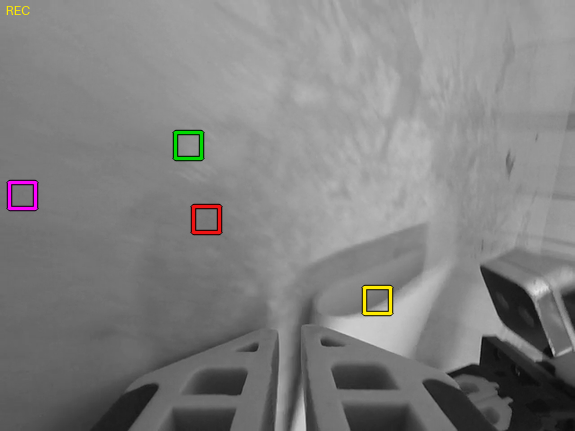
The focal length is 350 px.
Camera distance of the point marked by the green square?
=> The point marked by the green square sits about 3 in away.
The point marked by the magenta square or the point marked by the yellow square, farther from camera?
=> It's the point marked by the yellow square.
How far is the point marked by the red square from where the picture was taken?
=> It's 3 in away.
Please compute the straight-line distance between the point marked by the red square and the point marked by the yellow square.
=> Straight line: 4 in.
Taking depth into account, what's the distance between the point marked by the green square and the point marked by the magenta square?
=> Estimated: 1 in.
